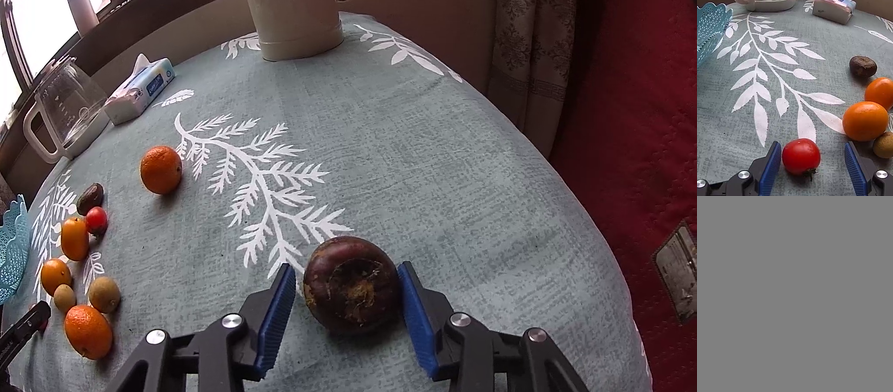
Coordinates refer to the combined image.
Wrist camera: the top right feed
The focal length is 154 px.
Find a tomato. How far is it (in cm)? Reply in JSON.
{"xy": [801, 156], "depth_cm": 10.2}
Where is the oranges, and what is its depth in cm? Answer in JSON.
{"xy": [865, 121], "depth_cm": 12.4}
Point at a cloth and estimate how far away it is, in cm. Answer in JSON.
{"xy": [712, 143], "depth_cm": 11.3}
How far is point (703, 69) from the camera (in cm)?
16.7
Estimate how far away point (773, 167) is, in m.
0.092
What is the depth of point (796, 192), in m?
0.104
